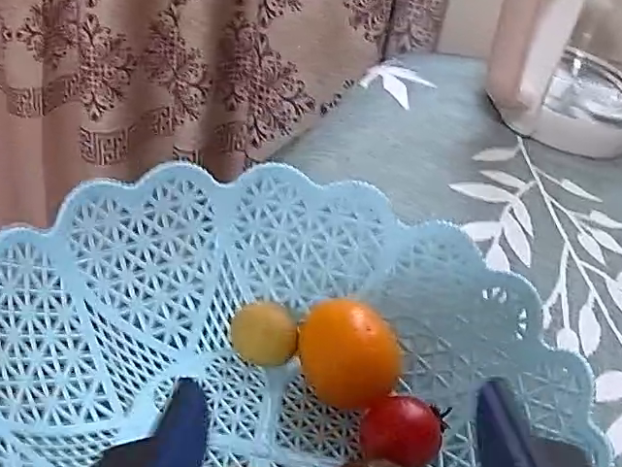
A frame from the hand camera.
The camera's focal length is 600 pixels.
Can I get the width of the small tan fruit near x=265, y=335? 27 millimeters
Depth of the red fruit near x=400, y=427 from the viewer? 202 millimeters
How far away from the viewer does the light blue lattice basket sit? 202 millimeters
